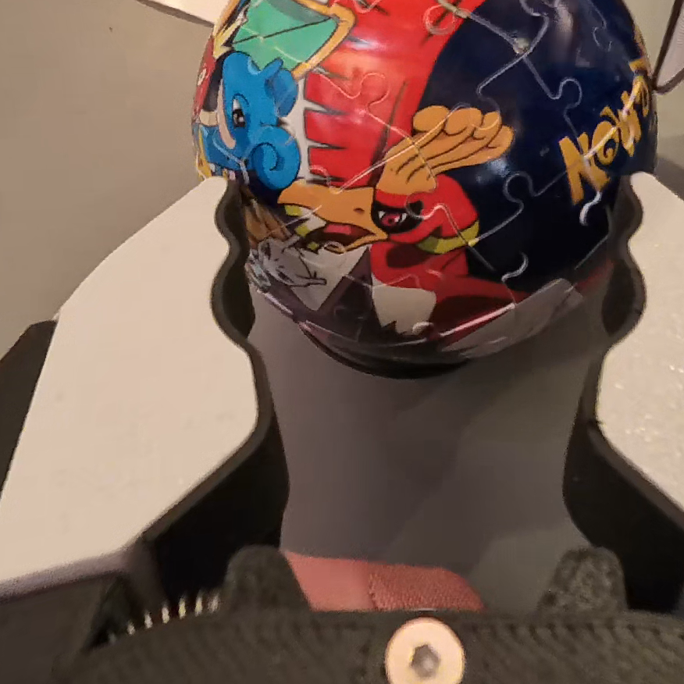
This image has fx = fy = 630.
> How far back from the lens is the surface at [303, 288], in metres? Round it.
Approx. 0.15m
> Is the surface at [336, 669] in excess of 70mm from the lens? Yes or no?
No
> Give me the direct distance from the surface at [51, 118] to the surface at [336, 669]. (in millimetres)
Approx. 275mm
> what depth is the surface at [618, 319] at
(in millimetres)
Approx. 96mm
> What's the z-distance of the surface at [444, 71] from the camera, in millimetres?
Approx. 115mm
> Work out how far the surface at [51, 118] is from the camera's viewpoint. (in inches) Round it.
Approx. 11in
